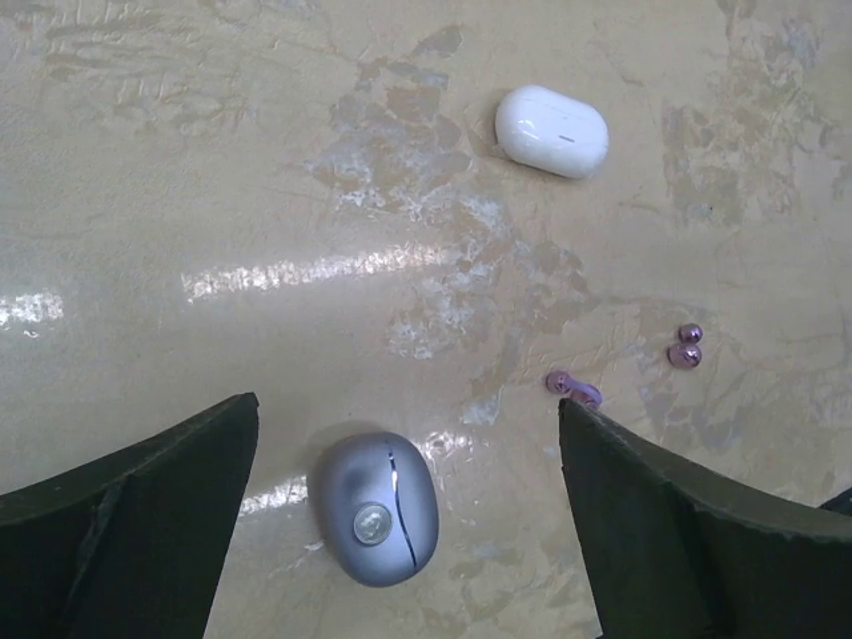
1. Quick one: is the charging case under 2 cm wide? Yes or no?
no
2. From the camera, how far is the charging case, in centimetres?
26.1 cm
